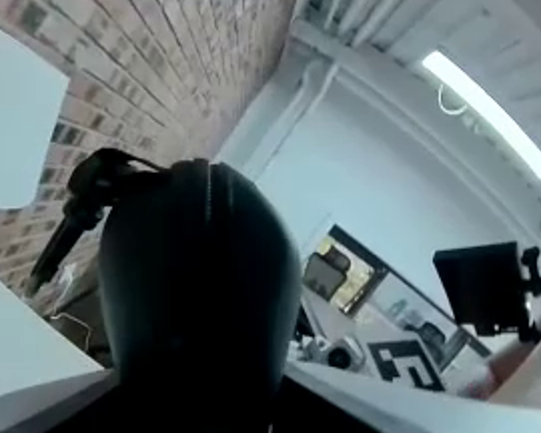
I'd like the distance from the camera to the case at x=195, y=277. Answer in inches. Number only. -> 3.1
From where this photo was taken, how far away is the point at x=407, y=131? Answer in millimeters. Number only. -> 2559
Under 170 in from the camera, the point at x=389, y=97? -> Yes.
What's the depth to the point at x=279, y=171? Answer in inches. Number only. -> 110.8
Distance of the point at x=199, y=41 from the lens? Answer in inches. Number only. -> 37.5
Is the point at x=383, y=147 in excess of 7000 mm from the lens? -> No.
